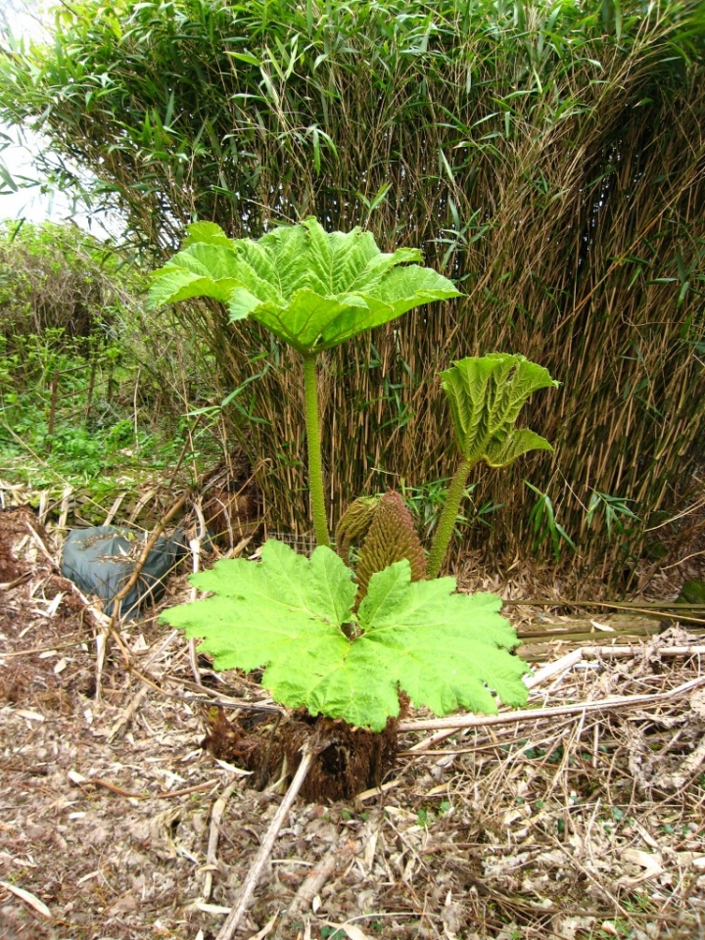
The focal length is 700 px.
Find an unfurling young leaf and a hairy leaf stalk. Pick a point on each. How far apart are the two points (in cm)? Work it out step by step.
Unfurling young leaf: at (361, 666), depth ≈ 138.9 cm
Hairy leaf stalk: at (315, 449), depth ≈ 174.3 cm
Offset in the image plane ≈ 45.1 cm
Depth offset = 174.3 − 138.9 = 35.4 cm
Total distance = √(offset in the image plane² + depth offset²) = √(45.1² + 35.4²) = 57.3 cm
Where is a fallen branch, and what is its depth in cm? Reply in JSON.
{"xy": [215, 838], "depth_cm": 156.6}
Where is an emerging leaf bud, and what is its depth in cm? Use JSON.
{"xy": [390, 542], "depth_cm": 167.2}
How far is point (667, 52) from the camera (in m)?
2.070
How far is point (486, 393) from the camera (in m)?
1.731
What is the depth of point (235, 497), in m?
2.746
